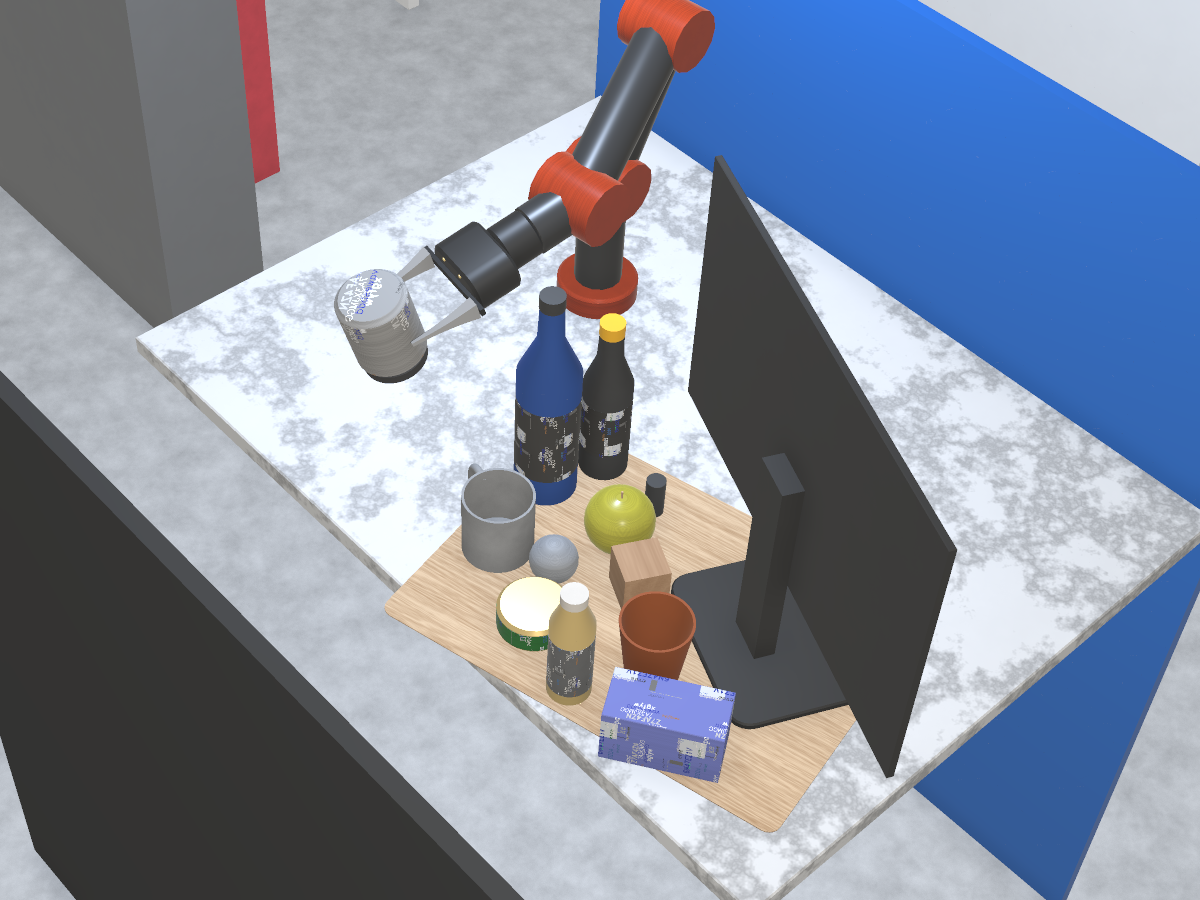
* **the ball at (554,558) distance to camera (metres):** 2.2
* **Euclidean distance the cup at (656,631) to the mug at (497,505) (metres):** 0.3
